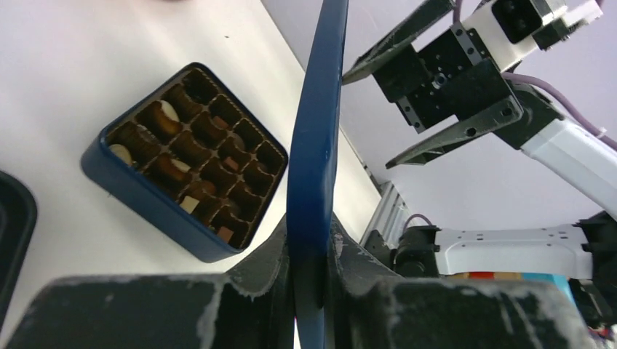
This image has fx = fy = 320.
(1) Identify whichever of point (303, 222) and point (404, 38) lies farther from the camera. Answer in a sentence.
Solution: The more distant is point (404, 38).
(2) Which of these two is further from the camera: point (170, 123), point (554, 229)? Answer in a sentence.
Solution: Point (554, 229) is deeper.
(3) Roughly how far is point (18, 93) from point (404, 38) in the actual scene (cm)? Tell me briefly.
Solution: Straight line: 35.8 cm.
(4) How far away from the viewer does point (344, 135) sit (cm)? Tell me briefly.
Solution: Looks like 76.9 cm.
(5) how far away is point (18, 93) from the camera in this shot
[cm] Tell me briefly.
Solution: Around 28.7 cm.
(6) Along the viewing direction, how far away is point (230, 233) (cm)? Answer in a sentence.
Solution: It's 36.2 cm away.
